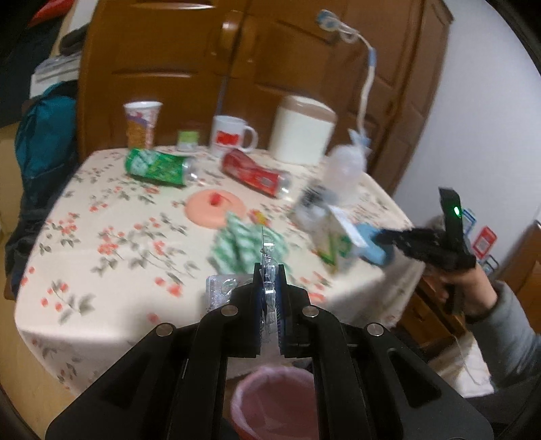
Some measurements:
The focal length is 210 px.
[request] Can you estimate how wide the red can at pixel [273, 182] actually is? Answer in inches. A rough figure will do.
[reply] 2 inches or so.
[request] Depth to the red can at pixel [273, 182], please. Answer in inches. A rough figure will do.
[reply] About 15 inches.
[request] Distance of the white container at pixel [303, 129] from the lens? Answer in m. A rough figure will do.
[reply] Estimated at 0.55 meters.
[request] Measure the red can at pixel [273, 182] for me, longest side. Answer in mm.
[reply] Estimated 157 millimeters.
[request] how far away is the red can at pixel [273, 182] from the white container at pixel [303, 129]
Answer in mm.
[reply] Roughly 266 millimeters in a straight line.
